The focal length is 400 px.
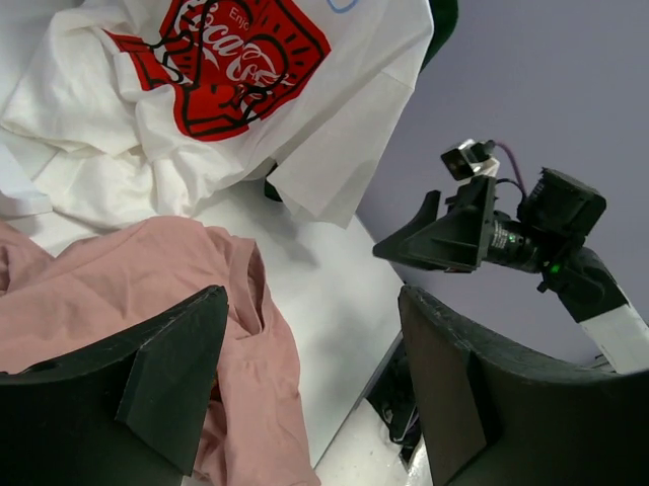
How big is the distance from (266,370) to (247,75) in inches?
15.02

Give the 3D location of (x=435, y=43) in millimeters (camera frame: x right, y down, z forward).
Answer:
(129, -246, 470)

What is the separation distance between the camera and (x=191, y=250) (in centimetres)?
41.5

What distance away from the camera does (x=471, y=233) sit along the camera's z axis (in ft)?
1.29

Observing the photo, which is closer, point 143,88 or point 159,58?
point 143,88

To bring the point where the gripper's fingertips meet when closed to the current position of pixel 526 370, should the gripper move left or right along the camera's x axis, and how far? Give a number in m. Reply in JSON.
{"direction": "right", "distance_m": 0.041}

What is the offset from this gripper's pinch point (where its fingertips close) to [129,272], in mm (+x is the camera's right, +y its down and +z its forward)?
(-158, 4, 176)

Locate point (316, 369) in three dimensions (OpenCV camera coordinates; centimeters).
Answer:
(-1.3, 15.3, 50.4)

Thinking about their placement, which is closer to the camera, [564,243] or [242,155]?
[564,243]

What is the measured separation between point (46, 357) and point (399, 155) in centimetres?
70.1

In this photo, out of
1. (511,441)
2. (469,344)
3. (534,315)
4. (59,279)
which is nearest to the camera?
(511,441)

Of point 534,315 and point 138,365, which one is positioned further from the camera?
point 534,315

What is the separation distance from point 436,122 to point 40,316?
708 mm

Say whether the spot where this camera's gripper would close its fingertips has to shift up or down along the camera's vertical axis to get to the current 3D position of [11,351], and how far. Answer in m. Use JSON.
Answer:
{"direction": "down", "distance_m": 0.048}

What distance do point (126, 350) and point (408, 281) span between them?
829 millimetres

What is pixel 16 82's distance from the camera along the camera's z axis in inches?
15.92

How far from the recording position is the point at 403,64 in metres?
0.46

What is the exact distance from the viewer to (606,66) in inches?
24.37

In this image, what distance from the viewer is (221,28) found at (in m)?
0.53

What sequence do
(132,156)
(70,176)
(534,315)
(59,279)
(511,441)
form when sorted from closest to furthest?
(511,441) → (59,279) → (70,176) → (132,156) → (534,315)

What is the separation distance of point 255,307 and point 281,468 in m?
0.19

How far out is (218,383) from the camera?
0.34 metres

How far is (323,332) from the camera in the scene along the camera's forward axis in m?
0.55

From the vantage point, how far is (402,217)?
848 millimetres

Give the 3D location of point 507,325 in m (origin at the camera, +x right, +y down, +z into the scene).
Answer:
(0.372, 0.159, 0.815)

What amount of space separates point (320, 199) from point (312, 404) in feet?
0.87

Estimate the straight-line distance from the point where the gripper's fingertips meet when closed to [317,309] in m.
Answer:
0.43
